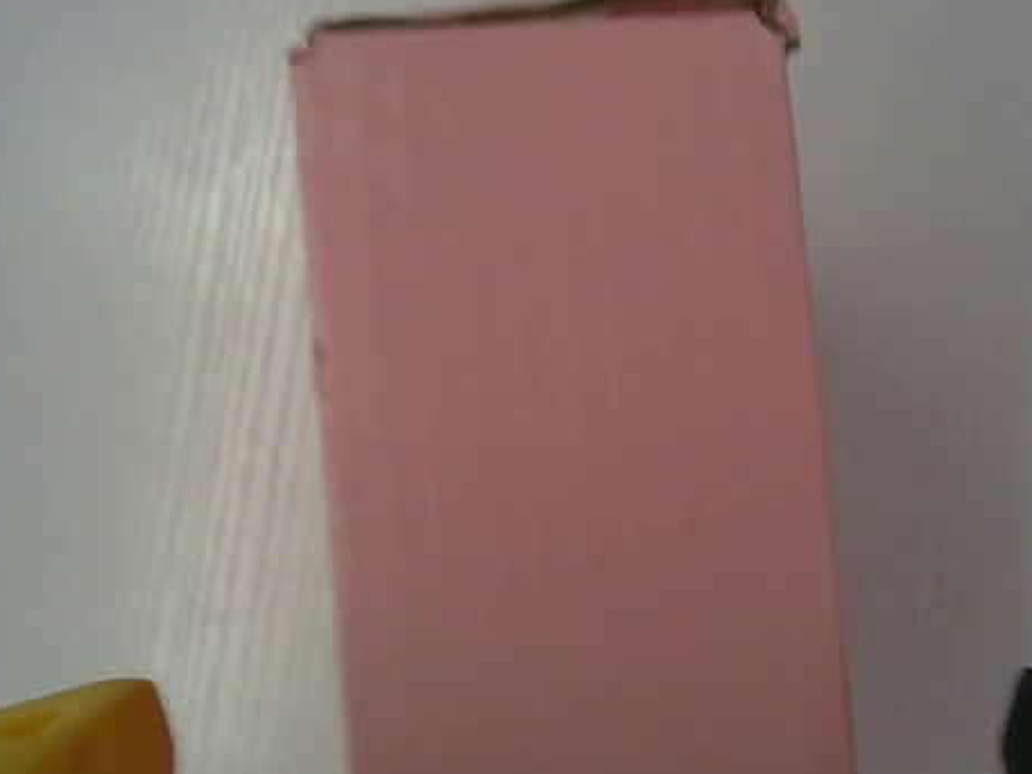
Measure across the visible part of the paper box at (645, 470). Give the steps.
Physical size ≈ 4.0 cm
Edge pixels: (332, 496), (822, 456)
Size in the image = √((822 − 332)² + (496 − 456)²) = 492 px
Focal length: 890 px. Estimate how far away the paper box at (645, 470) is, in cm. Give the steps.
Depth = focal length × physical size ÷ size in the image = 890 × 4.0 ÷ 492 = 7.2 cm
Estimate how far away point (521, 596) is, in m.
0.071
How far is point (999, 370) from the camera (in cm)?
16.4
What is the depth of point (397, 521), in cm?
7.2
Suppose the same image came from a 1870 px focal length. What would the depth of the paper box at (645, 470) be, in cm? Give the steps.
Depth = focal length × physical size ÷ size in the image = 1870 × 4.0 ÷ 492 = 15.2 cm
